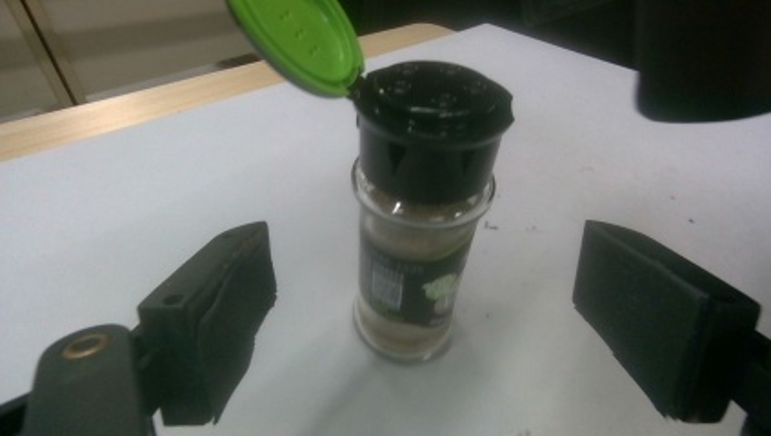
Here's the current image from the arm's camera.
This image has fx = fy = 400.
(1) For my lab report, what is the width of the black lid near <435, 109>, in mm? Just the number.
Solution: 35
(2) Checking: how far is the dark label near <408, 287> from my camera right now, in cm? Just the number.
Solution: 12.5
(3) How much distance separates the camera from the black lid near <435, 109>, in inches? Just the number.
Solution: 3.6
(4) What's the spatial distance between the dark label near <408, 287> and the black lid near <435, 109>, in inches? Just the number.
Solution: 2.3
